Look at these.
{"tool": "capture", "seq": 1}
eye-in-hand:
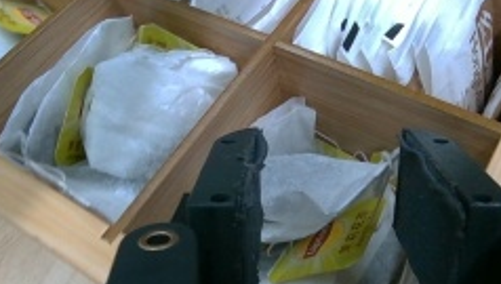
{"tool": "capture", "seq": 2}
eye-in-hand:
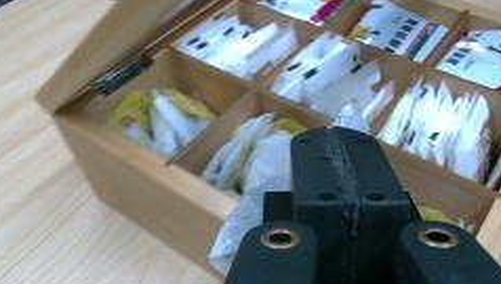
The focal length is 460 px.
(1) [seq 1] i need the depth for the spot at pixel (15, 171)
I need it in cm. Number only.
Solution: 12.3
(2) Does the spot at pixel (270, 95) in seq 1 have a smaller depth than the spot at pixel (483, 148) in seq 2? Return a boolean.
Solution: true
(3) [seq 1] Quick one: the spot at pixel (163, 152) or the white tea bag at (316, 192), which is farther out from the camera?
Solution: spot at pixel (163, 152)
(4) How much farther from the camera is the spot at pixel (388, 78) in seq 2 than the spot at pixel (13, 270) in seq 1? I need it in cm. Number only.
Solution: 8.2
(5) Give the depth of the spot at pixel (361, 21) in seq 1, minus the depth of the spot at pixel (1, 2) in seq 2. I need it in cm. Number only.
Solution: -183.7
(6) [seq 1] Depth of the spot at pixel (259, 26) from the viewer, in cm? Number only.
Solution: 14.8
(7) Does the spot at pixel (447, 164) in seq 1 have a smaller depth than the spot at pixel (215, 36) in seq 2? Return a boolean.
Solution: true
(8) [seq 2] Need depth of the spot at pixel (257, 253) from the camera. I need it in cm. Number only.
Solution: 7.4
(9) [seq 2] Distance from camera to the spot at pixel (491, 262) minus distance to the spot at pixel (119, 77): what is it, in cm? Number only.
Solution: -21.1
